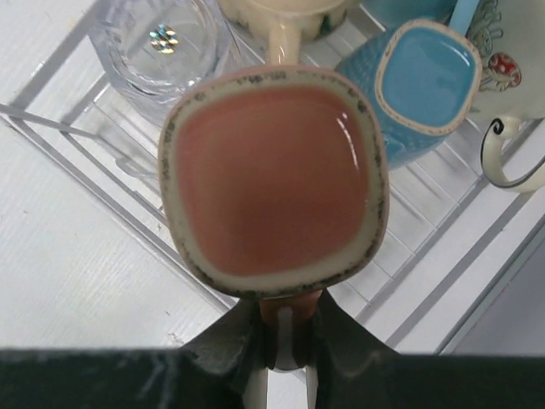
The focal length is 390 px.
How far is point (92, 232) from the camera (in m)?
0.322
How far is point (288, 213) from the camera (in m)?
0.075
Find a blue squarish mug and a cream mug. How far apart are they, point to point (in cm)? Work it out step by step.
Blue squarish mug: at (417, 70), depth ≈ 18.1 cm
Cream mug: at (541, 45), depth ≈ 19.3 cm
Offset in the image plane ≈ 7.0 cm
Depth offset = 19.3 - 18.1 = 1.2 cm
Distance = √(offset in the image plane² + depth offset²) = √(7.0² + 1.2²) = 7.1 cm
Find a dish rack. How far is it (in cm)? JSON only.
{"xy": [95, 137], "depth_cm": 31.2}
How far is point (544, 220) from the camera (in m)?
0.360
